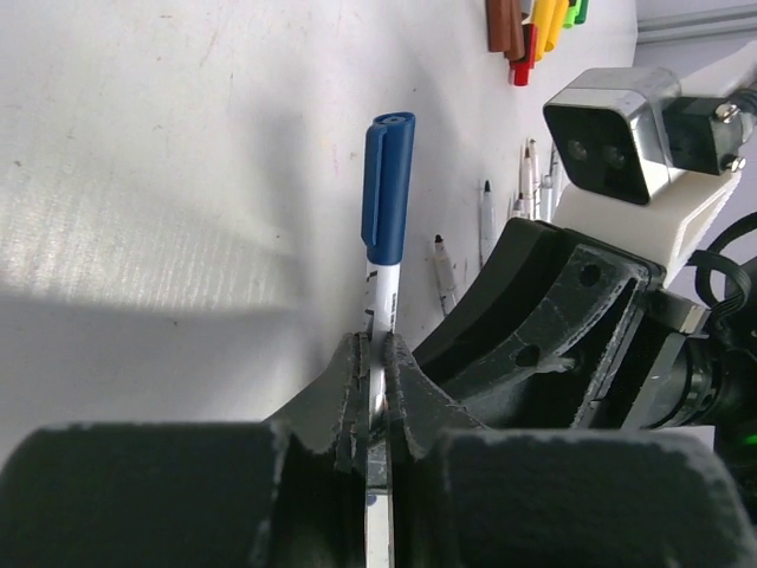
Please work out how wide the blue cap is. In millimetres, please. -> ~12 millimetres
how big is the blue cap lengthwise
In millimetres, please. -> ~41 millimetres
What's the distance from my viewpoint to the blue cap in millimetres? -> ~123 millimetres
